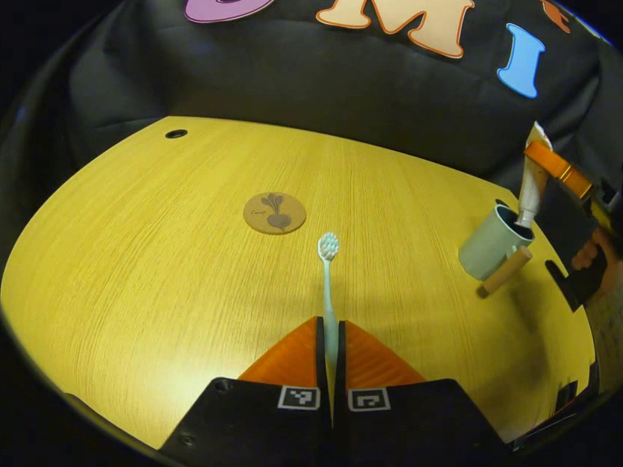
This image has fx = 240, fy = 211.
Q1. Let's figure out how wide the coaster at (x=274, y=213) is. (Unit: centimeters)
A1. 8.4 centimeters or so.

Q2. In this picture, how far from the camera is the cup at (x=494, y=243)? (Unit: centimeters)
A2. The camera is 25.8 centimeters from the cup at (x=494, y=243).

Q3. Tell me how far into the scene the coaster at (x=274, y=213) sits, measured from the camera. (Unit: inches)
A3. I'd say 12.1 inches.

